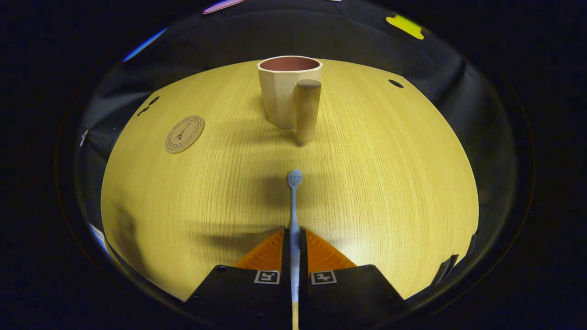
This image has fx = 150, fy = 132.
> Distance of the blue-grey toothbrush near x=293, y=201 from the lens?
153 millimeters
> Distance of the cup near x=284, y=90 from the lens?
137 millimeters
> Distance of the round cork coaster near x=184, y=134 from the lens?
202 millimeters
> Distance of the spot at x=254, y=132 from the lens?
200 millimeters
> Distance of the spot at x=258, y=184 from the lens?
165 millimeters
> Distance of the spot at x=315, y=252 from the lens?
96 millimeters
